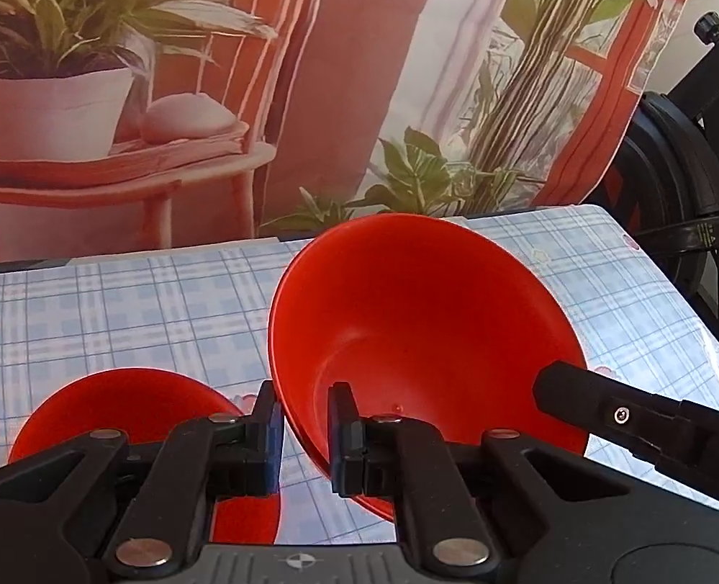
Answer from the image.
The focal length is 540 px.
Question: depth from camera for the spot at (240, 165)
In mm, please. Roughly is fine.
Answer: 484 millimetres.

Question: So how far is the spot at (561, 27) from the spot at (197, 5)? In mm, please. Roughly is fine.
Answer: 374 millimetres.

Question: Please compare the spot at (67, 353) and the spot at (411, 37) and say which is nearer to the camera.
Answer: The spot at (67, 353).

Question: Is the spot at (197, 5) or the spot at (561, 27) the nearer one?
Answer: The spot at (197, 5).

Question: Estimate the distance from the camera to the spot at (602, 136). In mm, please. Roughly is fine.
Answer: 650 millimetres.

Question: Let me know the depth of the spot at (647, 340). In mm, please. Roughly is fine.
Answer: 418 millimetres.

